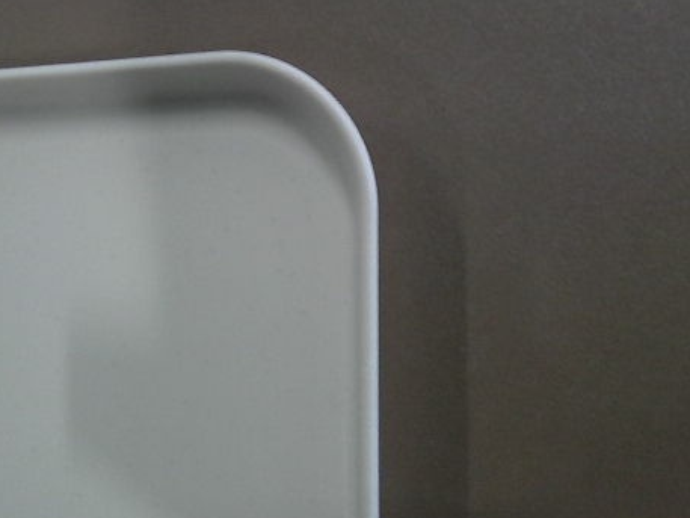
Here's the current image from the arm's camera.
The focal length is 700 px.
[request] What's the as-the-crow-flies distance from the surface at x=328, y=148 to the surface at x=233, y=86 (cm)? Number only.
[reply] 2.8
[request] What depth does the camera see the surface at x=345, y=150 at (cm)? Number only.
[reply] 16.0
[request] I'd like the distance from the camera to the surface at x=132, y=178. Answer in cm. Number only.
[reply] 17.1
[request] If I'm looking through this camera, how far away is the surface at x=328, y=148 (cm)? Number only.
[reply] 16.3
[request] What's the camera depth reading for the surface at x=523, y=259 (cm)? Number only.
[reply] 15.9
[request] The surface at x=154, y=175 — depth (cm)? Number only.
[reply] 17.0
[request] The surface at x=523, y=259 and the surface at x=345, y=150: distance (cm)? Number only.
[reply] 4.7
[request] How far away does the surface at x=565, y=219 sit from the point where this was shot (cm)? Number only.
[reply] 15.6
